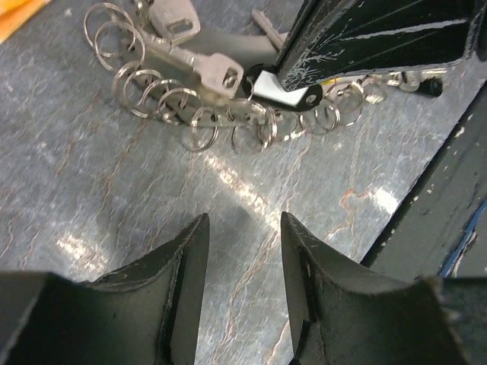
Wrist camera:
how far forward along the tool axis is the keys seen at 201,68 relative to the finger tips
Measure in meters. The axial distance from the jaws to the keys seen at 201,68 is 0.062 m.
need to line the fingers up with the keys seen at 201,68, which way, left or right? Relative to the gripper, the keys seen at 201,68 is on the left.
